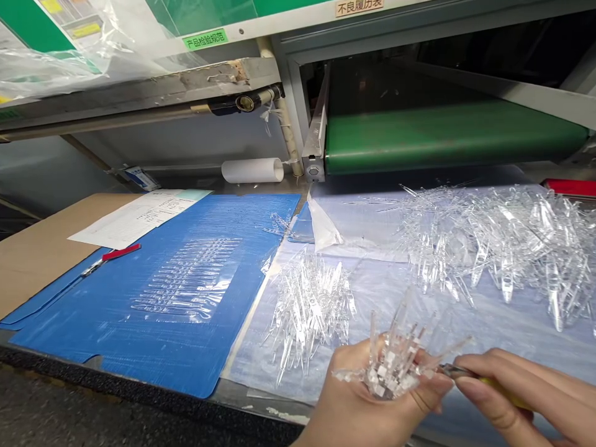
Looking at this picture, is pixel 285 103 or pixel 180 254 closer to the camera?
pixel 180 254

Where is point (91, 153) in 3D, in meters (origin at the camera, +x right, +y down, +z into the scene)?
(-0.737, -0.332, 0.736)

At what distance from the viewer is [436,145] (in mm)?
344

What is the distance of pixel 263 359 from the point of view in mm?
233

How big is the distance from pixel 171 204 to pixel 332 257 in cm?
52.4

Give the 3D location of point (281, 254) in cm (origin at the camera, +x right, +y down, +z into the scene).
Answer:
(-3.0, 7.6, 36.5)

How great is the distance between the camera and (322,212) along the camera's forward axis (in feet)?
1.41

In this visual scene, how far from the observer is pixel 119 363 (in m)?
0.27

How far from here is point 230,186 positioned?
599 mm

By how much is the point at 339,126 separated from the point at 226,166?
0.34m

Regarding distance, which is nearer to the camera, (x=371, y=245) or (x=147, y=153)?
(x=371, y=245)

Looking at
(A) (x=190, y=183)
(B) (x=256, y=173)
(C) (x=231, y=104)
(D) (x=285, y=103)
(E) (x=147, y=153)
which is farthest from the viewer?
(E) (x=147, y=153)

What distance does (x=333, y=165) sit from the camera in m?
0.40

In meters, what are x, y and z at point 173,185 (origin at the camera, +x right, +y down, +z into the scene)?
(-0.433, -0.174, 0.701)

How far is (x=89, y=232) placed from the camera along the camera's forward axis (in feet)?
1.75

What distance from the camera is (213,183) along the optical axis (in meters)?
0.65

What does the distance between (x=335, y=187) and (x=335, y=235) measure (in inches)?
9.00

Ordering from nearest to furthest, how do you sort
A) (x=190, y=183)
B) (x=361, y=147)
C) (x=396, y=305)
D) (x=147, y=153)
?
1. (x=396, y=305)
2. (x=361, y=147)
3. (x=190, y=183)
4. (x=147, y=153)

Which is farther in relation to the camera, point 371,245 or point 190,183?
point 190,183

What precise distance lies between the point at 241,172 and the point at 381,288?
517 mm

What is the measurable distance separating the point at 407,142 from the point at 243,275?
444mm

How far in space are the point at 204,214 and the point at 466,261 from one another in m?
0.56

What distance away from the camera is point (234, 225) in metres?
0.46
